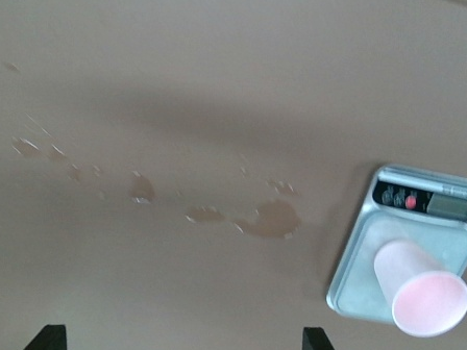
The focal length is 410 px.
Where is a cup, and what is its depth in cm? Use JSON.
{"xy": [427, 298], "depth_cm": 39.6}
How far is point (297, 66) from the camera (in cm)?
42.1
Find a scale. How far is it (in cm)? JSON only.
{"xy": [424, 207], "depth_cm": 46.9}
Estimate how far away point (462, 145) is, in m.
0.46
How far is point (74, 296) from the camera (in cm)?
53.0
